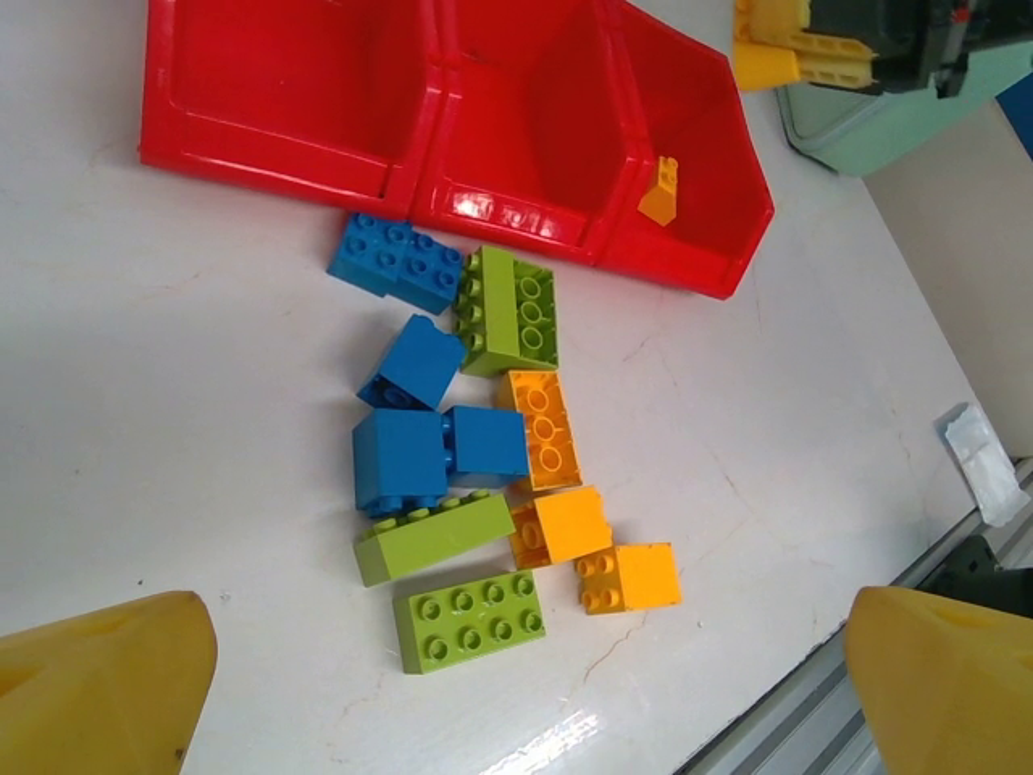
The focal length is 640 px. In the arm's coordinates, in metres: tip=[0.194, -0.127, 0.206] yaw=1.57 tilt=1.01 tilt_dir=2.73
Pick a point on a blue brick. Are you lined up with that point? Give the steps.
Blue brick: at (414, 375)
Where the gripper would land if it went straight down: (265, 662)
Error right in the image ≈ 0.041 m
Error up in the image ≈ 0.120 m
Image right, in the arm's axes = (cos(yaw), sin(yaw)) = (cos(1.57), sin(1.57)) = (0.001, 1.000)
Image up, in the arm's axes = (-sin(yaw), cos(yaw)) = (-1.000, 0.001)
Move = error right × image right + error up × image up = 0.041 × (0.001, 1.000) + 0.120 × (-1.000, 0.001) = (-0.120, 0.041) m
Target = tip + move = (0.194, -0.127) + (-0.120, 0.041) = (0.074, -0.086) m
Length of the move = √((-0.120)² + 0.041²) = 0.127 m
Lined up (within 0.02 m)? 0.127 ≥ 0.02, so no
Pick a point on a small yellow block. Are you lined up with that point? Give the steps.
Small yellow block: at (622, 577)
Where the gripper would land if it went straight down: (265, 662)
Error right in the image ≈ 0.155 m
Error up in the image ≈ 0.039 m
Image right, in the arm's axes = (cos(yaw), sin(yaw)) = (cos(1.57), sin(1.57)) = (0.001, 1.000)
Image up, in the arm's axes = (-sin(yaw), cos(yaw)) = (-1.000, 0.001)
Move = error right × image right + error up × image up = 0.155 × (0.001, 1.000) + 0.039 × (-1.000, 0.001) = (-0.039, 0.155) m
Target = tip + move = (0.194, -0.127) + (-0.039, 0.155) = (0.155, 0.028) m
Length of the move = √((-0.039)² + 0.155²) = 0.160 m
Lined up (within 0.02 m)? 0.160 ≥ 0.02, so no
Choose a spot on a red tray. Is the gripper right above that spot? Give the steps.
Red tray: at (299, 97)
Where the gripper would land if it went straight down: (265, 662)
Error right in the image ≈ -0.027 m (measured in the arm's xy plane; from this camera angle, the point appears right of the landing spot)
Error up in the image ≈ 0.284 m
Image right, in the arm's axes = (cos(yaw), sin(yaw)) = (cos(1.57), sin(1.57)) = (0.001, 1.000)
Image up, in the arm's axes = (-sin(yaw), cos(yaw)) = (-1.000, 0.001)
Move = error right × image right + error up × image up = -0.027 × (0.001, 1.000) + 0.284 × (-1.000, 0.001) = (-0.284, -0.027) m
Target = tip + move = (0.194, -0.127) + (-0.284, -0.027) = (-0.090, -0.154) m
Length of the move = √((-0.284)² + (-0.027)²) = 0.285 m
Lined up (within 0.02 m)? 0.285 ≥ 0.02, so no
